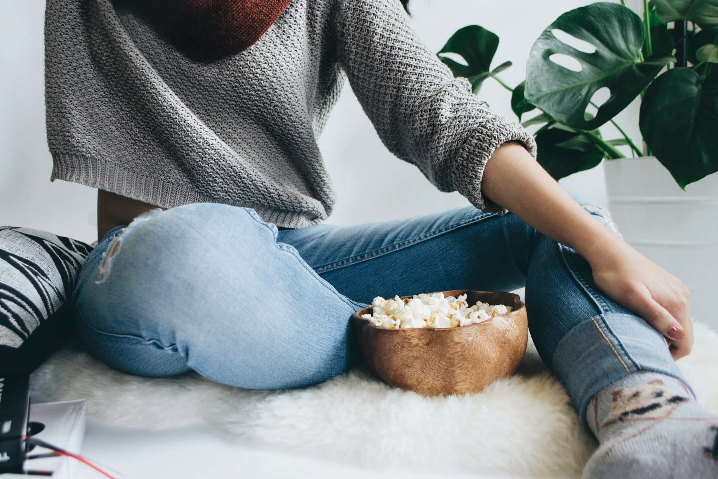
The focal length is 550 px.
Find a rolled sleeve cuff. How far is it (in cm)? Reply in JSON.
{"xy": [482, 153], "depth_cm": 68.4}
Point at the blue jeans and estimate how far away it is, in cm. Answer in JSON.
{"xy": [322, 281], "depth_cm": 62.5}
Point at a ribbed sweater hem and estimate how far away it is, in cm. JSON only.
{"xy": [153, 186], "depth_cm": 80.2}
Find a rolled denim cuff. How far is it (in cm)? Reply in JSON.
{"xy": [609, 356], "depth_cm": 52.8}
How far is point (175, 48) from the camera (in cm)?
81.6
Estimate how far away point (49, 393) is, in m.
0.67
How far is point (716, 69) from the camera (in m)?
0.92
